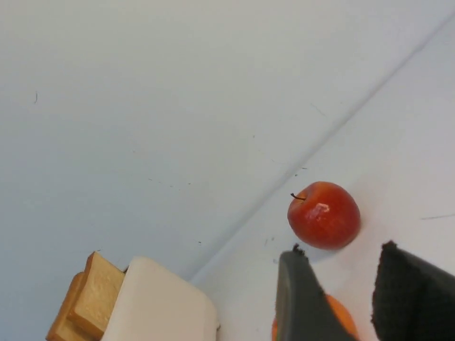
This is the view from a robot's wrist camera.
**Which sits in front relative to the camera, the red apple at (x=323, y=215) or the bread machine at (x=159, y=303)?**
The red apple.

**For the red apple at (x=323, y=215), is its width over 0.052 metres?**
Yep.

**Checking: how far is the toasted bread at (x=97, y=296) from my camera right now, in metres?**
0.545 metres.

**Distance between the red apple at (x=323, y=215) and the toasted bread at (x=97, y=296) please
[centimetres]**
29.4 centimetres.

